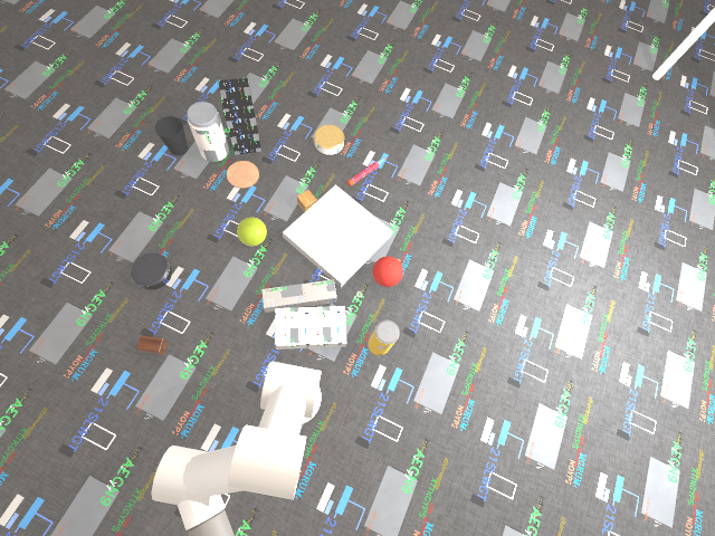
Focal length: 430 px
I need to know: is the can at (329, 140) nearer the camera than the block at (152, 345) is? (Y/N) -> N
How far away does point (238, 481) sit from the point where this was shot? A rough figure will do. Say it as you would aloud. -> twenty-four inches
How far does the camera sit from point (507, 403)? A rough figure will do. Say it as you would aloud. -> forty inches
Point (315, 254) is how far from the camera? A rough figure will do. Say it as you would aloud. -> forty-two inches
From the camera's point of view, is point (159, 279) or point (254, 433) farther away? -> point (159, 279)
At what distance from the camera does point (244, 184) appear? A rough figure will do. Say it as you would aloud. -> forty-six inches
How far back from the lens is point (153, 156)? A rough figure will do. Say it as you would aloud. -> forty-six inches
